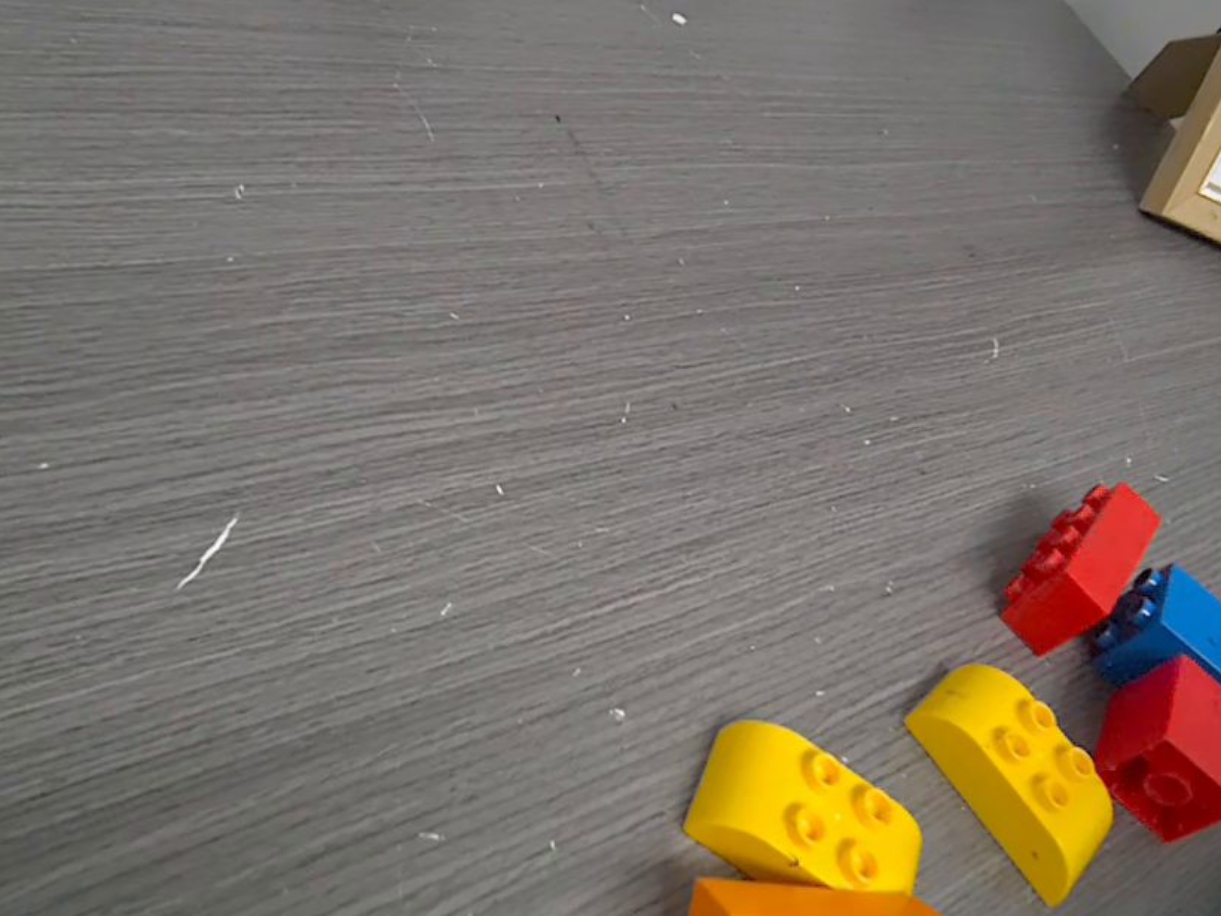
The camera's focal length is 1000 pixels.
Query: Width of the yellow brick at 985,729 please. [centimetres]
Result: 3.6 centimetres.
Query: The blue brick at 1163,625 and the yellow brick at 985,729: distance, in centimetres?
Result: 8.5 centimetres.
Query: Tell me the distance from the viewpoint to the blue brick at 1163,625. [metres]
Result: 0.329 metres.
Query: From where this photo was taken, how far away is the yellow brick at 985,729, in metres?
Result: 0.293 metres.
